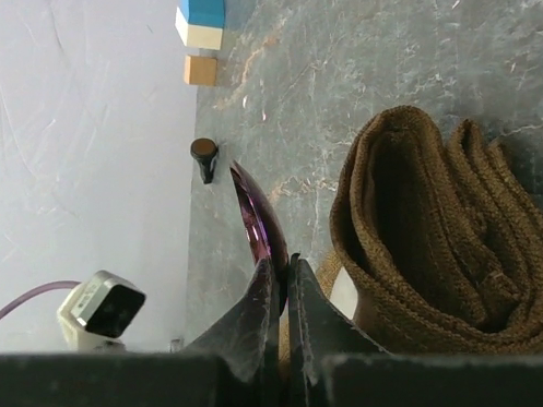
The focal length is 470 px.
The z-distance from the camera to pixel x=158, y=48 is 0.575 meters.
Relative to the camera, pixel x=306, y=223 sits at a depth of 0.256 meters.
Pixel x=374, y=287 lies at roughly 0.125 meters from the camera.
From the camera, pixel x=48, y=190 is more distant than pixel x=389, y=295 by 0.463 meters.
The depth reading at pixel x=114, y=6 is 0.547 meters.
